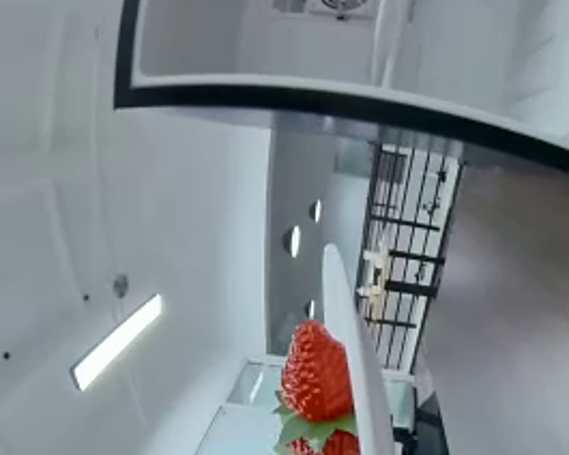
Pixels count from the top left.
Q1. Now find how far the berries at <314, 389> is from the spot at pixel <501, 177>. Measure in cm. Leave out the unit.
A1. 57.2

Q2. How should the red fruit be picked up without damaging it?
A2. Grip it lightly around its sides, since soft fruit bruises easily.

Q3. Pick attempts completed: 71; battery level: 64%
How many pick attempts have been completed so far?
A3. 71 pick attempts

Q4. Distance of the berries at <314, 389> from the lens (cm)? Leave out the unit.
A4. 12.1

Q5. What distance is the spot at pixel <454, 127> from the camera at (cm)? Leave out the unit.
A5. 27.2

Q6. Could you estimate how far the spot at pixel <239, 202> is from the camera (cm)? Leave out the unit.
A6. 394.3

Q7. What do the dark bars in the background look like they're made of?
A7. Probably metal

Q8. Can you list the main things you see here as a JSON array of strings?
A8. ["strawberries", "white plate", "rectangular ceiling light", "dark barred gate or window"]

